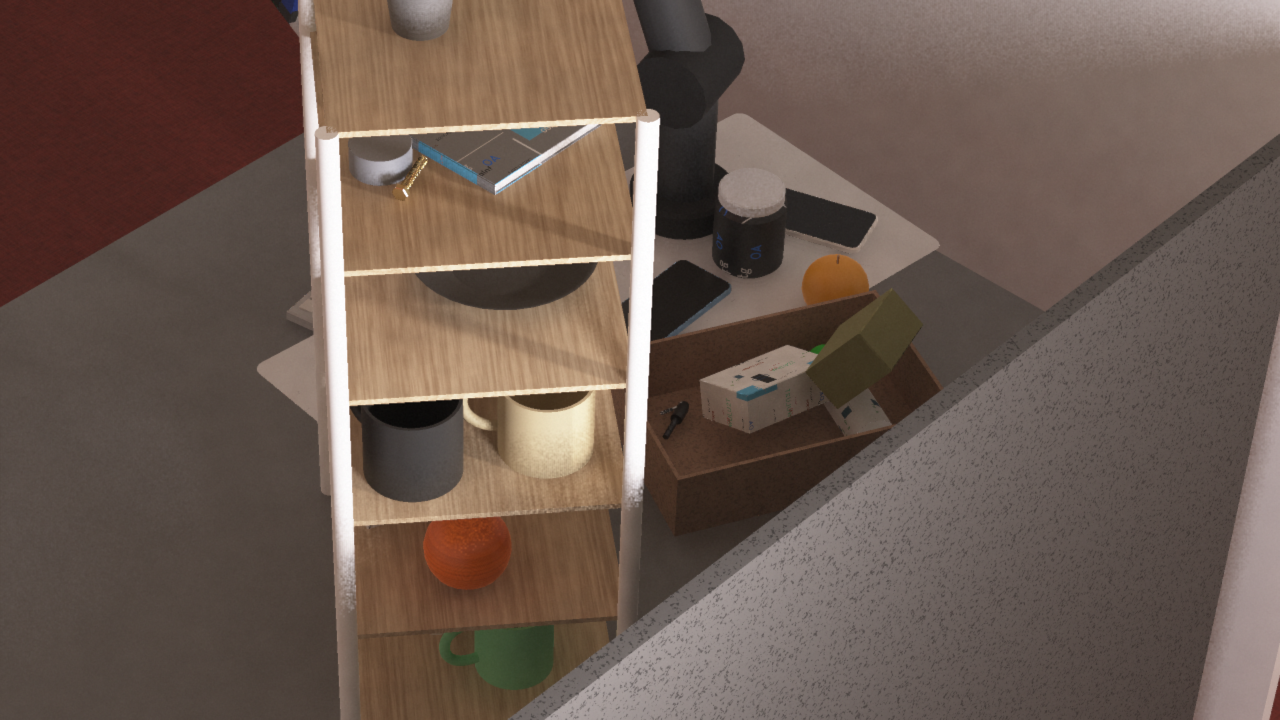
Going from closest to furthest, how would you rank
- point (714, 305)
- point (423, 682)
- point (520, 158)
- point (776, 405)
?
point (520, 158) → point (423, 682) → point (776, 405) → point (714, 305)

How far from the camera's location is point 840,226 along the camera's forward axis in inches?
135.23

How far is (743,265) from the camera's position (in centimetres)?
335.6

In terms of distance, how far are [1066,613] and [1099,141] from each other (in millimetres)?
616

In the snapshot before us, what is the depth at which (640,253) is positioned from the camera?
8.230ft

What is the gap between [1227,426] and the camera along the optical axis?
10.403 feet

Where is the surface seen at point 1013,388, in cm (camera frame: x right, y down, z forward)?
(32.4, 2.5, 273.6)

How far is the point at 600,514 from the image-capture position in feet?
9.46

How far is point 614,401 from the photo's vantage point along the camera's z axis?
316.2 cm

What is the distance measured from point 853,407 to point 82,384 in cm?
78.4

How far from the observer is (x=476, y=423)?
8.974ft

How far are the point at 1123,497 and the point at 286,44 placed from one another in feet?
7.82

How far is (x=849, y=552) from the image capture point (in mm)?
2641

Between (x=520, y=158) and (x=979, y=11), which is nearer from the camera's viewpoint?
(x=520, y=158)

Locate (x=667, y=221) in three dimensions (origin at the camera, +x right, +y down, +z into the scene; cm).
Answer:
(3.0, -15.0, 340.3)

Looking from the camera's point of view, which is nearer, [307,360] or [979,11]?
[307,360]

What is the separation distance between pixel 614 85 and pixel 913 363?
81.2 centimetres
